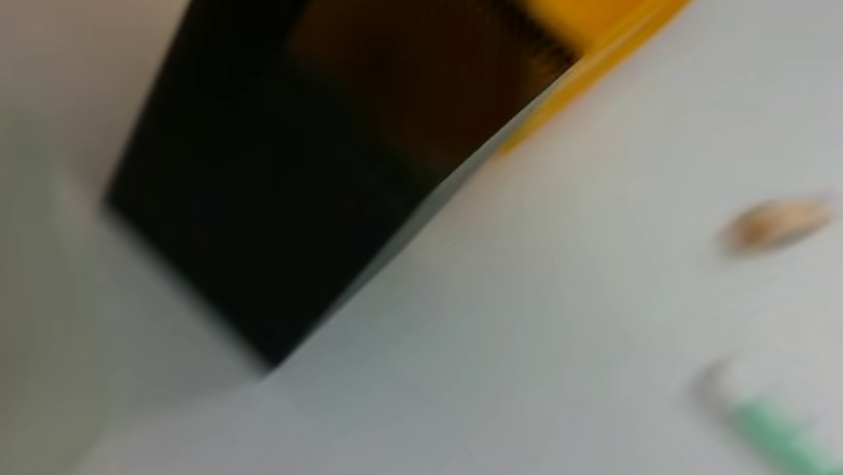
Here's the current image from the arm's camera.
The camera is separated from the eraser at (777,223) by 16.4 inches.
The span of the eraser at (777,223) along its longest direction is 1.6 inches.
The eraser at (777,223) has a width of 0.7 inches.
